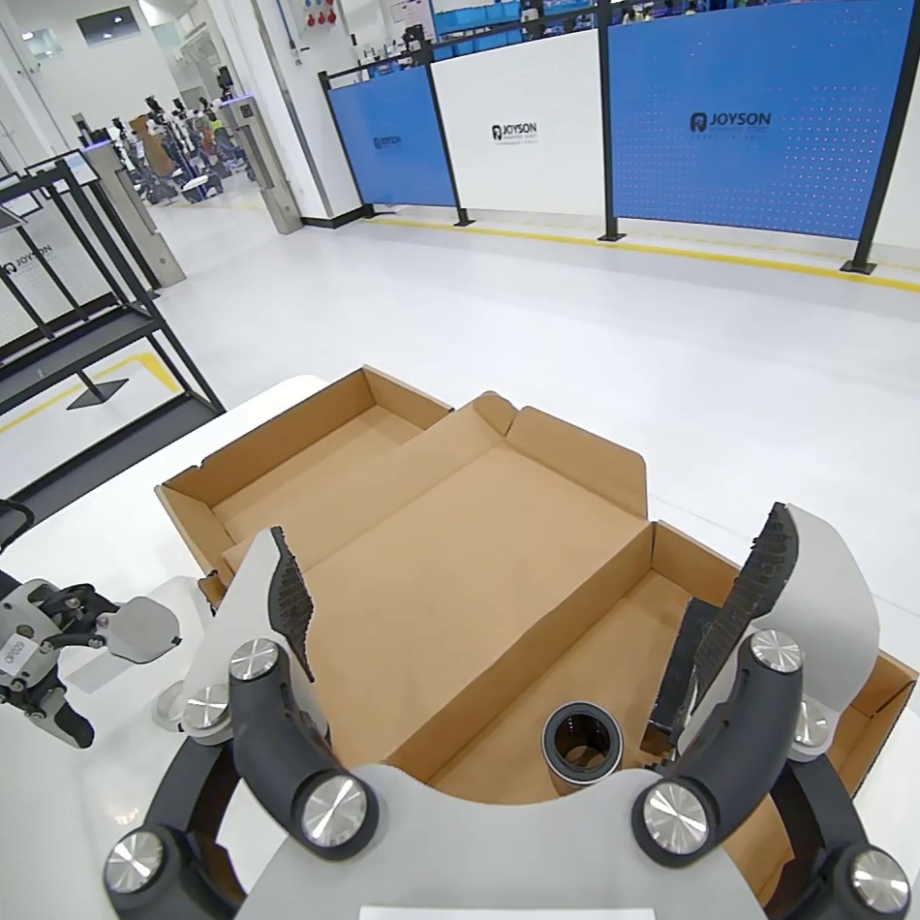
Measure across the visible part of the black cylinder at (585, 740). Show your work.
Real span ≈ 4.9 cm
Edge pixels: (546, 760), (618, 724)
Apparent span = √((618 - 546)² + (760 - 724)²) = 80 px
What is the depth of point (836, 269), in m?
2.107
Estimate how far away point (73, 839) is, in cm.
35.5
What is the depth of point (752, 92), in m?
1.814
